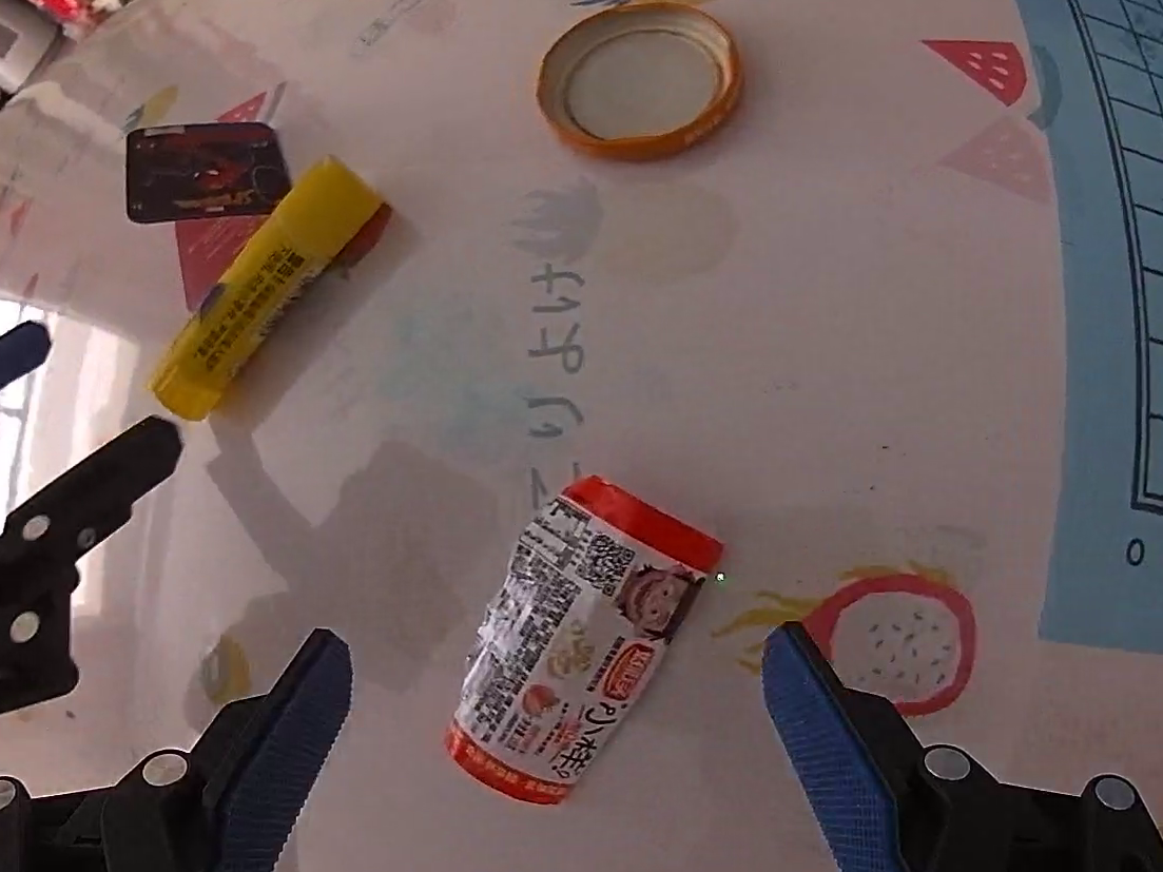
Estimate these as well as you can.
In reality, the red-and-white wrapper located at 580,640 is 4.1 centimetres wide.
